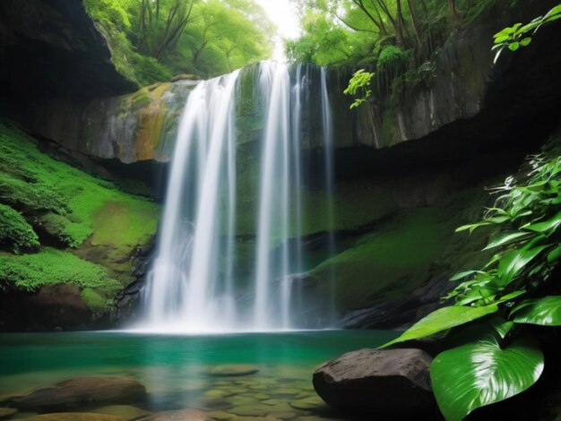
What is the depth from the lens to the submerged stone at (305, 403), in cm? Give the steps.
Edges: (292, 408), (321, 400)
Real size across the view ≈ 21.2 cm
Apparent size = √((321 − 292)² + (408 − 400)²) = 30 px
Focal length ≈ 380 px
Distance = focal length × real size / apparent size = 380 × 21.2 / 30 = 268.5 cm
